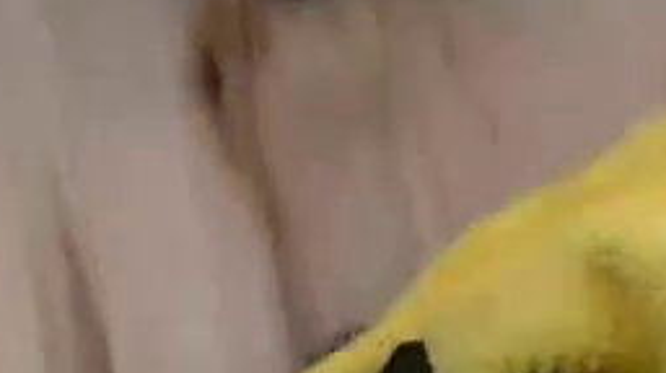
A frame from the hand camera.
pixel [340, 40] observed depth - 17 cm
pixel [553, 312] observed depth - 9 cm
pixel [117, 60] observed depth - 16 cm
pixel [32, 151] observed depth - 15 cm
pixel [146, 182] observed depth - 15 cm
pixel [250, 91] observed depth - 16 cm
